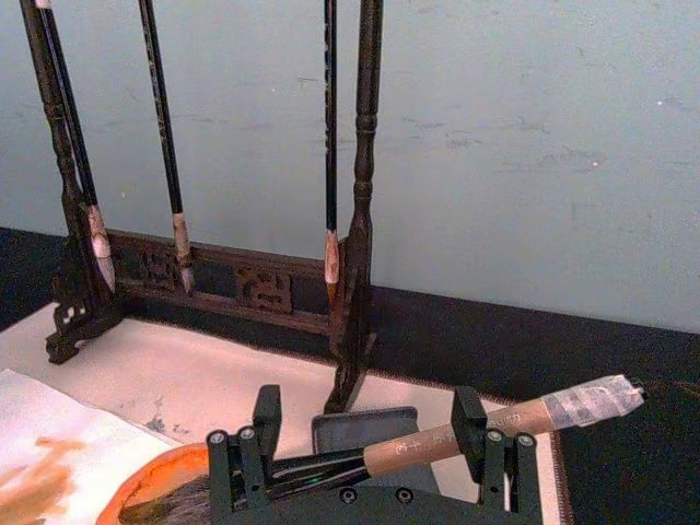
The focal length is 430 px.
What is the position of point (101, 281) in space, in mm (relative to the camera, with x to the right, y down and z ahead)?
(-222, 17, 386)

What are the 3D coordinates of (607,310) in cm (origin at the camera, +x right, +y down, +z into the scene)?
(26.4, 4.8, 43.4)

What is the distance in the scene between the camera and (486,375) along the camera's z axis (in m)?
0.36

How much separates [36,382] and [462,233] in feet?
1.33

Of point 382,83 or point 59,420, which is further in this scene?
point 382,83

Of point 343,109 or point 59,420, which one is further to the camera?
point 343,109

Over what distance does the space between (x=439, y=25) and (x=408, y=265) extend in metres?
0.24

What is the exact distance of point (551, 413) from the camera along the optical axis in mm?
169

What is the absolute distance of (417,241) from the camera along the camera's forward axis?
0.47 metres

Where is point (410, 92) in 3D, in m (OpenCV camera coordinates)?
(0.060, -0.162, 0.408)

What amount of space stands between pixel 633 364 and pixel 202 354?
37.6 centimetres

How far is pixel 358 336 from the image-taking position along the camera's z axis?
0.32 m

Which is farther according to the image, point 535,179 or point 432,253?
point 432,253

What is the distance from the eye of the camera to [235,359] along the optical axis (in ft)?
1.23

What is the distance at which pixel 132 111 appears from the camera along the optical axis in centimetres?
51.8

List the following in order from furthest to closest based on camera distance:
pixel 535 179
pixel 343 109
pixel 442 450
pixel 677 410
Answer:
pixel 343 109 > pixel 535 179 > pixel 677 410 > pixel 442 450

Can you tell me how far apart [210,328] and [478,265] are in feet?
0.93

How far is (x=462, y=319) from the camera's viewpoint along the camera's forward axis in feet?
1.43

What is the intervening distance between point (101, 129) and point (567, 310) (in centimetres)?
59.3

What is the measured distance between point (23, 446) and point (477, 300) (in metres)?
0.42

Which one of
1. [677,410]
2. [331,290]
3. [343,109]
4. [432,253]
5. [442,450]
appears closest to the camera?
[442,450]

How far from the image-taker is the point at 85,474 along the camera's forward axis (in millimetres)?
270

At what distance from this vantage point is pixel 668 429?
305 mm
